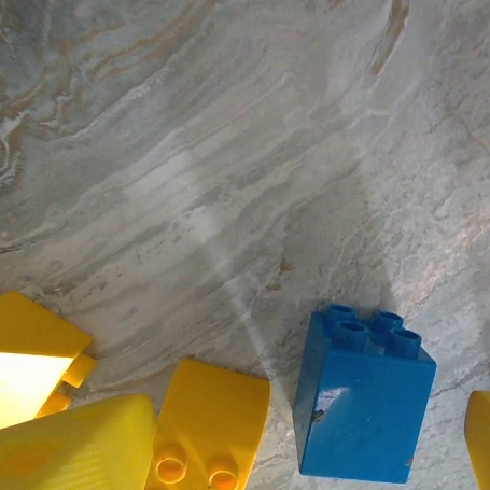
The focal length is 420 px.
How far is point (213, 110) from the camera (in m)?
0.126
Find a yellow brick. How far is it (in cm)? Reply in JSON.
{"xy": [212, 420], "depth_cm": 12.7}
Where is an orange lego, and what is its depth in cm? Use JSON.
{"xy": [15, 350], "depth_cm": 10.9}
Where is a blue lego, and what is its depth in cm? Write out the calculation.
Position in the image: (367, 372)
Opposite edges: (346, 478), (379, 311)
Apparent span = √((379 − 346)² + (478 − 311)²) = 170 px
Real span ≈ 4.9 cm
Depth = focal length × real span ÷ apparent span = 420 × 4.9 ÷ 170 = 12.1 cm
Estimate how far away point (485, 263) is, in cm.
14.3
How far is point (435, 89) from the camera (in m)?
0.131
